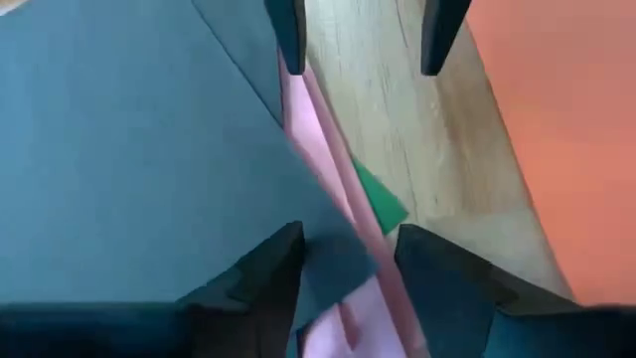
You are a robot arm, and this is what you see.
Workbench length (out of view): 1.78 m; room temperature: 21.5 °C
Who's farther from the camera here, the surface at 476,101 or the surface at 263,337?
surface at 476,101
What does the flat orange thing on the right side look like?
A sheet of orange paper or card
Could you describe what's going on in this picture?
Dark gripper fingers are close to several flat, coloured sheets on a pale wooden surface. A large blue-grey sheet lies over pink ones on the left, with a bit of green poking out, and an orange sheet is on the right. The view is close up and a little blurry.
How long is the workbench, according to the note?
1.78 m
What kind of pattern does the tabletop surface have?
Light wood grain
